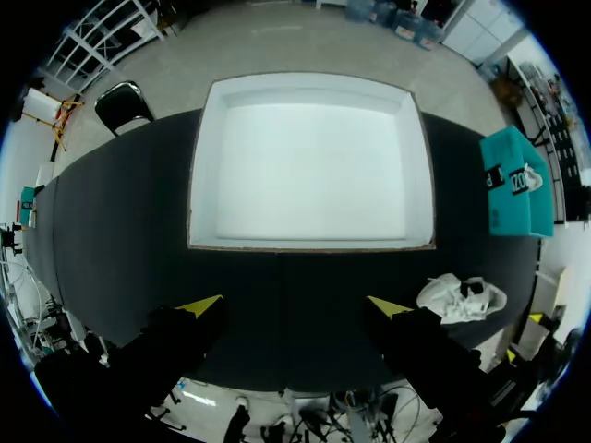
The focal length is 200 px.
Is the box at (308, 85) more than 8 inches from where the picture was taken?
Yep.

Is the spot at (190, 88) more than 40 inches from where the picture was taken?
Nope.

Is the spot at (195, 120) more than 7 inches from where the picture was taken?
Yep.

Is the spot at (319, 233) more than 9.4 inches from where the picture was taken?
Yep.

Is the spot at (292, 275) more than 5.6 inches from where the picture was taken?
Yep.

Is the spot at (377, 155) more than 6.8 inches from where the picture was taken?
Yep.

